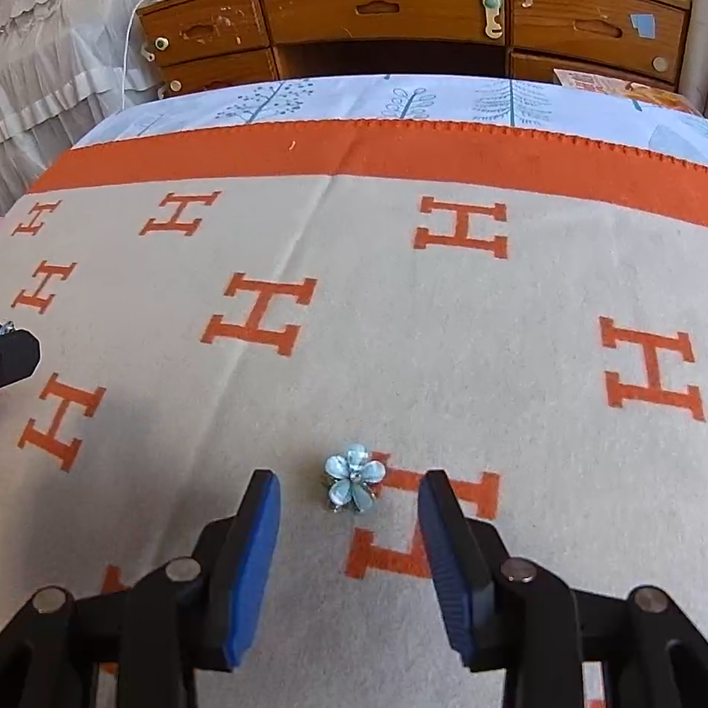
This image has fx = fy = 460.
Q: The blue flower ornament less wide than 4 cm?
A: Yes.
